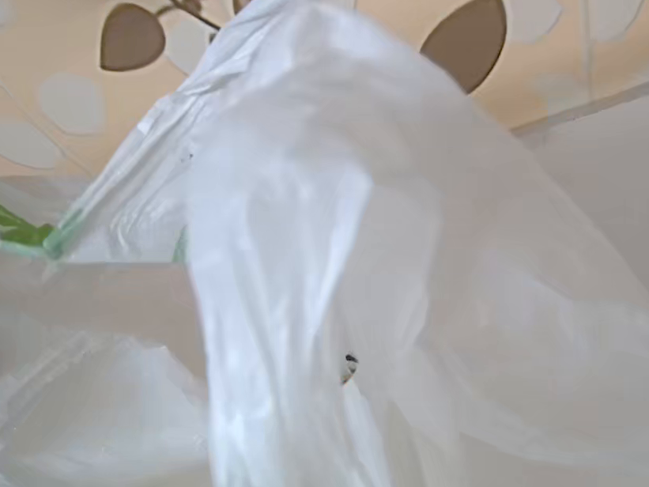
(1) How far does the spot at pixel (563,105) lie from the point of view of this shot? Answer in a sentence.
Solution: The camera's distance to the spot at pixel (563,105) comes out to 531 millimeters.
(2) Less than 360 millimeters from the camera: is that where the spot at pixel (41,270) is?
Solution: yes
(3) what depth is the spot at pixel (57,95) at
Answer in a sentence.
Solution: The image puts the spot at pixel (57,95) at a depth of 623 millimeters.
